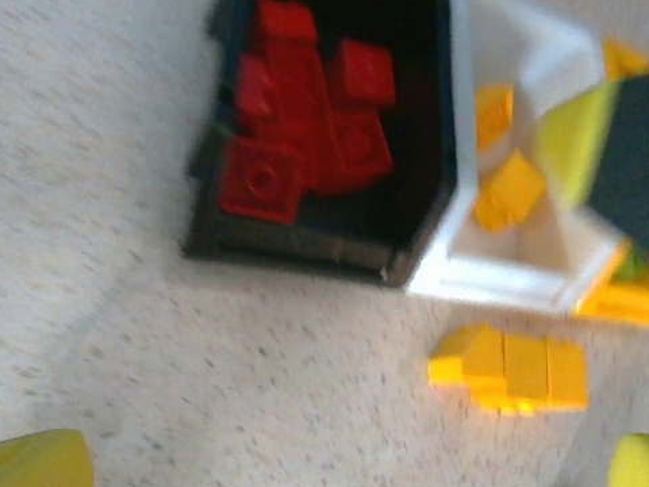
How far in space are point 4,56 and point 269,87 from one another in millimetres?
130

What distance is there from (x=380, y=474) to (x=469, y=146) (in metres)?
0.180

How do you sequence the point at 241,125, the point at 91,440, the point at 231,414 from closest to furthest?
the point at 91,440 → the point at 231,414 → the point at 241,125

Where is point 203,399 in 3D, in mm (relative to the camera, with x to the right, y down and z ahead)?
(-59, 76, 256)

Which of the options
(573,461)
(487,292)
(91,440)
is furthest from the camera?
(573,461)

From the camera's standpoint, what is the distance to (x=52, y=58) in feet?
0.900

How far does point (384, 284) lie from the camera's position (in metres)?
0.281

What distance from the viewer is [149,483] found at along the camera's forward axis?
0.235 m

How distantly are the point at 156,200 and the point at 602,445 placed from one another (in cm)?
33.1

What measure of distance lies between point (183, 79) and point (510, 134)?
9.35 inches

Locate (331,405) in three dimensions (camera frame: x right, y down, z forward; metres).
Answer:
(0.004, 0.087, 0.281)

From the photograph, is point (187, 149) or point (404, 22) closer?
point (187, 149)

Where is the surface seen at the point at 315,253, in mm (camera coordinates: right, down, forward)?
(-4, 5, 263)

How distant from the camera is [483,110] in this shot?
1.128ft

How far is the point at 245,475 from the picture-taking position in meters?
0.253

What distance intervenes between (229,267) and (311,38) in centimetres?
13.9

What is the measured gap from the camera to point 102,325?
247 millimetres

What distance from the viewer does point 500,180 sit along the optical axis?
0.333m

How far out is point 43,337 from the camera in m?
0.236

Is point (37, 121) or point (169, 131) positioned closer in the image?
point (37, 121)

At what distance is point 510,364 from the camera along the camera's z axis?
0.298 metres

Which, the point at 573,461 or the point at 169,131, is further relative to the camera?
the point at 573,461
